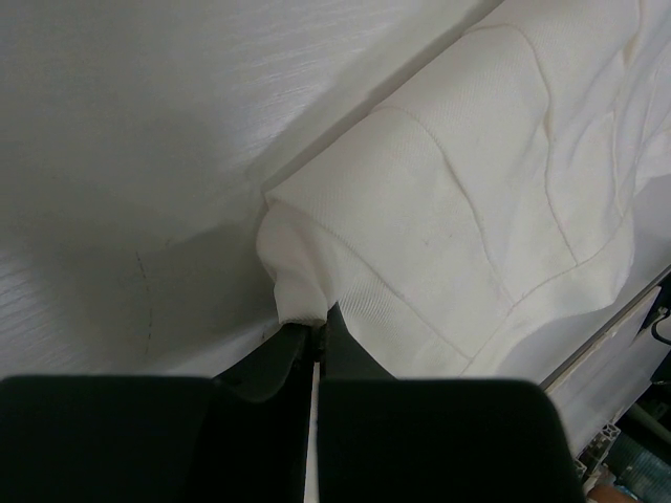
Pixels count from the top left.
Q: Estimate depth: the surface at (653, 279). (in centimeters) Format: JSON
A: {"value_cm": 47.1}
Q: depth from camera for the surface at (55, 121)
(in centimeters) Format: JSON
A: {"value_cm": 8.3}
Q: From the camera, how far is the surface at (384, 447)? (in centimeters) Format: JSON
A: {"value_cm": 3.1}
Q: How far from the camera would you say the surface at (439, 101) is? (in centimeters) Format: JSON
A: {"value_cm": 13.6}
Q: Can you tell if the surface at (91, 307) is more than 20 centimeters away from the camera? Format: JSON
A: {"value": false}
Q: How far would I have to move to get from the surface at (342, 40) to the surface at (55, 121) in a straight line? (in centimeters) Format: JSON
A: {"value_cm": 7.2}
